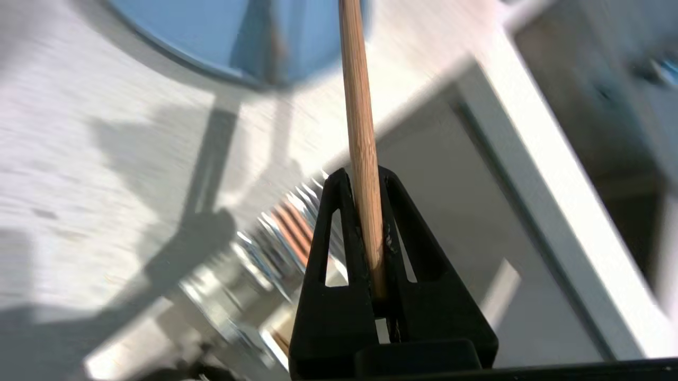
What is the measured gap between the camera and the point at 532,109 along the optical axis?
1.439 ft

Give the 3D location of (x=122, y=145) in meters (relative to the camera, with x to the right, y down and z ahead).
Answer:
(-0.121, -0.028, 0.193)

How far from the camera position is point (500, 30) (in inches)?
18.00

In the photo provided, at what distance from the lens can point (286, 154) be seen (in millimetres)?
244

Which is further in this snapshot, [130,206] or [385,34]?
[385,34]

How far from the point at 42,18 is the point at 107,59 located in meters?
0.034

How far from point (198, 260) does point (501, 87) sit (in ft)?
1.276

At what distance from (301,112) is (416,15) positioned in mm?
201

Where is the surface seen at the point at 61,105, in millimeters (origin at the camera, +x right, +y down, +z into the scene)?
(-147, -48, 183)

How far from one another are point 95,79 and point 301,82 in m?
0.131

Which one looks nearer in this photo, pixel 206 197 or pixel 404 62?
pixel 206 197

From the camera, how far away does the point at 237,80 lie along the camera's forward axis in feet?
0.777

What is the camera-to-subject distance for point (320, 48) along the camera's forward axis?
0.878ft

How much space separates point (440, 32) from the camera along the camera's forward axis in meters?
0.380

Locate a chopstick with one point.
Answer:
(357,106)

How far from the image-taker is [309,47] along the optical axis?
263 mm

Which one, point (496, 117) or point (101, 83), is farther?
point (496, 117)

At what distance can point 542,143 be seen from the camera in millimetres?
432
